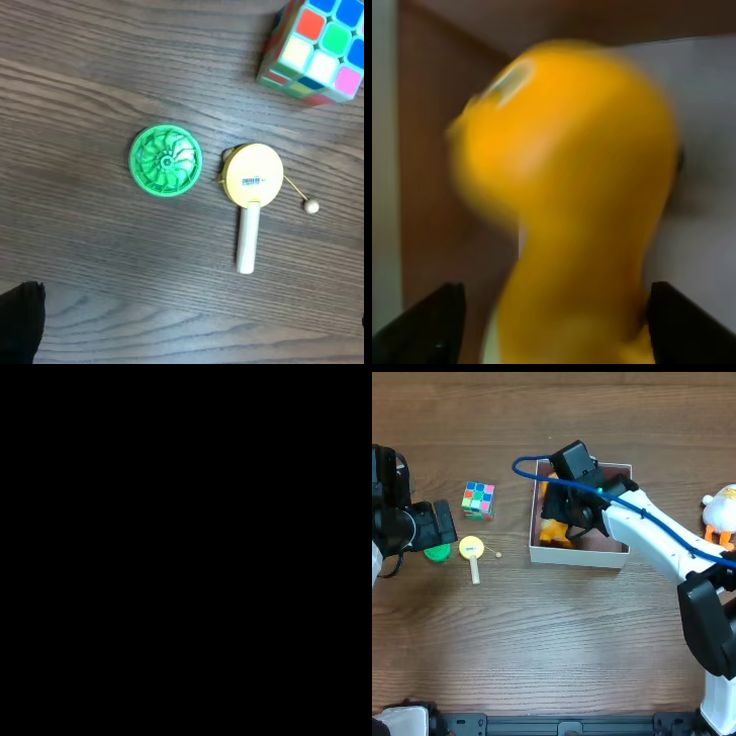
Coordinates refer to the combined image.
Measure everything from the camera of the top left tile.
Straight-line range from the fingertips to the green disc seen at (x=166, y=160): 0.15 meters.
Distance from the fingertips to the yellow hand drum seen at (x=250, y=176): 0.16 meters.
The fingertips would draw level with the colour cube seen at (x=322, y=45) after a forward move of 0.15 meters.
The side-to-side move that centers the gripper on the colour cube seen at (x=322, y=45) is 0.07 meters right.
